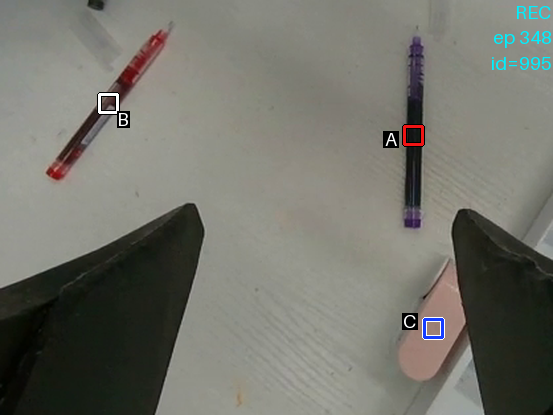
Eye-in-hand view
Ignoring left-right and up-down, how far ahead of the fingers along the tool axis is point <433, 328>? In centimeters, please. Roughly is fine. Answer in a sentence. Looking down the gripper's axis, the fingertips are behind point <433, 328> by 2cm.
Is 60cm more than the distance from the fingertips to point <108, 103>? Yes.
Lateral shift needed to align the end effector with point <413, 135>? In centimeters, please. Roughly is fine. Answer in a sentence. The left-right offset of point <413, 135> with respect to the end effector is 4cm right.
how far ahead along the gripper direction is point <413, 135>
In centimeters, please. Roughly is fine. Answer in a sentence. The fingertips would draw level with point <413, 135> after a forward move of 13cm.
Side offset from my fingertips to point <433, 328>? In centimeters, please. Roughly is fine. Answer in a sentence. For the fingers to line up with point <433, 328>, the hand should shift 5cm right.
